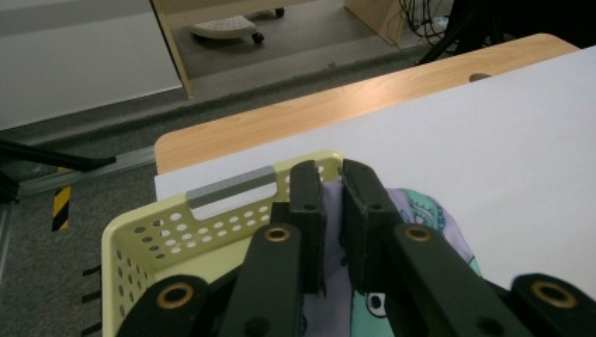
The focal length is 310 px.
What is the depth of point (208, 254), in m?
0.309
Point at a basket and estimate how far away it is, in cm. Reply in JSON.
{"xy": [162, 242], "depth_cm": 27.5}
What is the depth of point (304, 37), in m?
1.752
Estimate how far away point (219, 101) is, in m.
1.400
